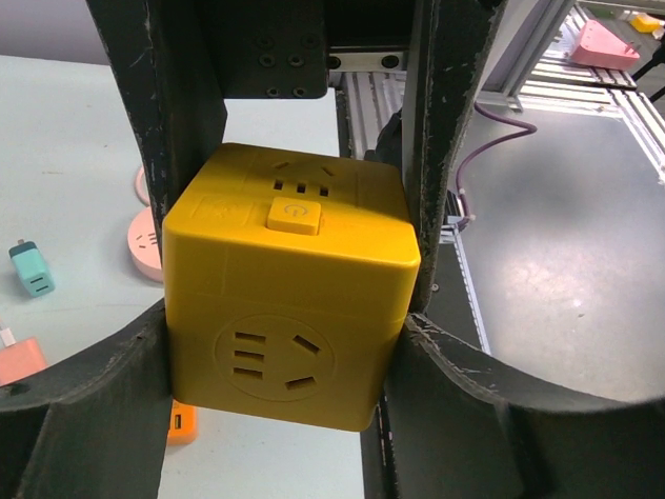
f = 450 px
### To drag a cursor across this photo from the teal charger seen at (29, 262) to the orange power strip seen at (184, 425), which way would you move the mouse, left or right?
right

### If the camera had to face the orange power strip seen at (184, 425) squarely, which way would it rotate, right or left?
left

